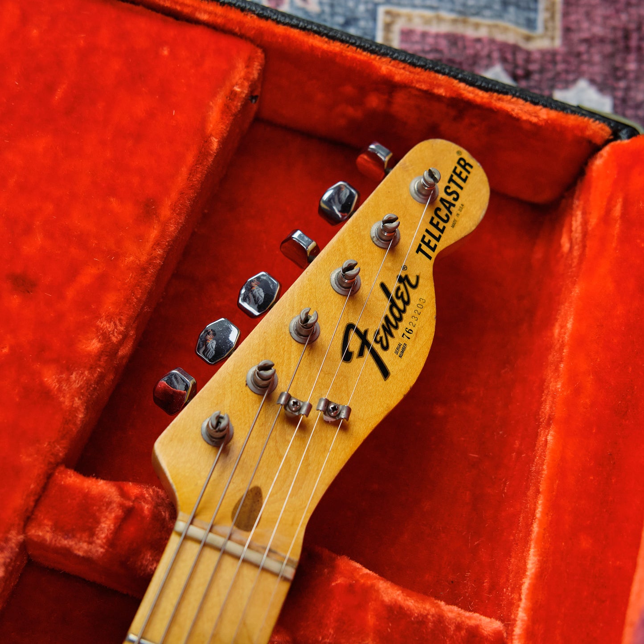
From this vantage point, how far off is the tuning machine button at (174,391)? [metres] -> 0.312 metres
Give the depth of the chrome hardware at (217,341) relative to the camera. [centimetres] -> 31.4 centimetres
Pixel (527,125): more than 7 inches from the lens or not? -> yes
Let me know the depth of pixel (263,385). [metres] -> 0.307 metres
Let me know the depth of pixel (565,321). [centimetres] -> 35.9 centimetres
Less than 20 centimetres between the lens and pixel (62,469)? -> no
